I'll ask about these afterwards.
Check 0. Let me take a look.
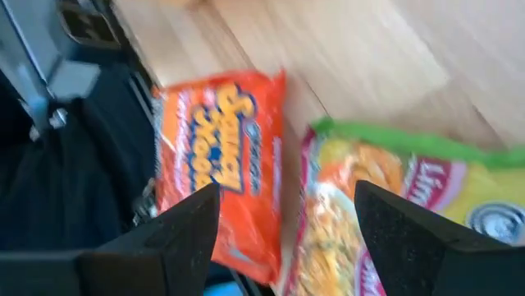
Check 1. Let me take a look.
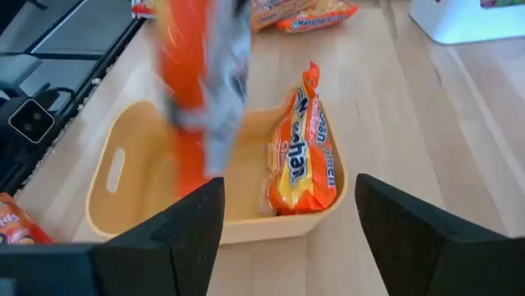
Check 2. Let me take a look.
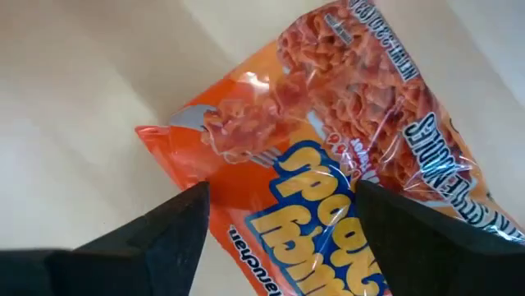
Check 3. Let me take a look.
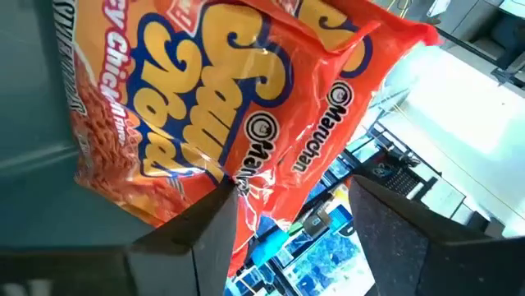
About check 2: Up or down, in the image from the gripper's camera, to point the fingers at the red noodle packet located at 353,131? Up
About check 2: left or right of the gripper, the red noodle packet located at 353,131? Right
